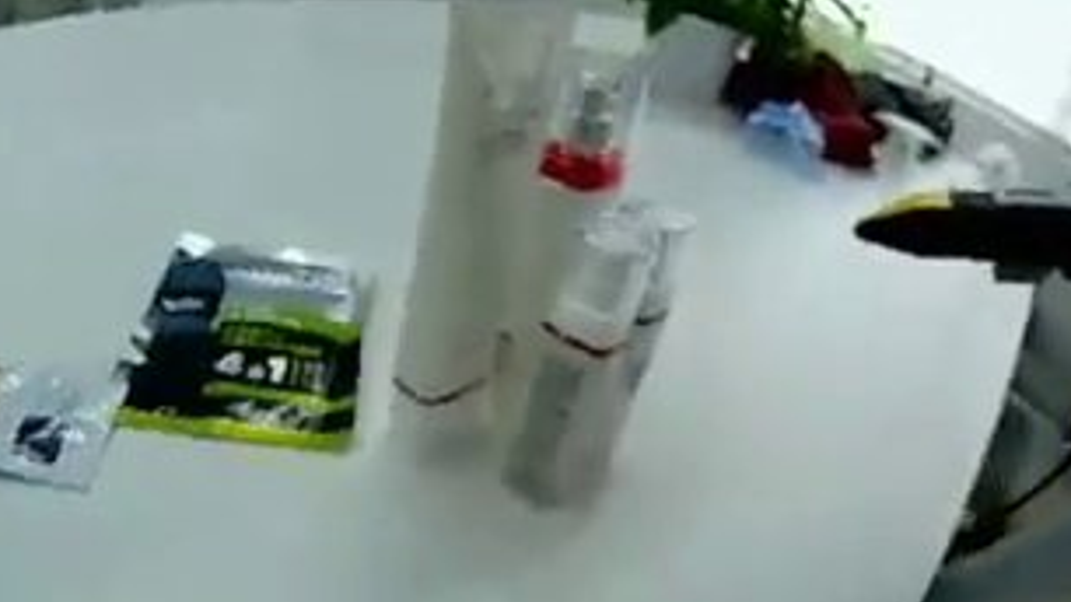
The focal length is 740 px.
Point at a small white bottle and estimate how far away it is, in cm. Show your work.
Pixel: (575, 386)
Opposite edges: (538, 349), (619, 371)
Span in the image = √((619 − 538)² + (371 − 349)²) = 84 px
Actual span ≈ 3.1 cm
Distance from the camera = focal length × actual span ÷ span in the image = 740 × 3.1 ÷ 84 = 27.3 cm
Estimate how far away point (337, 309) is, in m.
0.40
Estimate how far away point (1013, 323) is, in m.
0.60
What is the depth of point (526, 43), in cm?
22.1
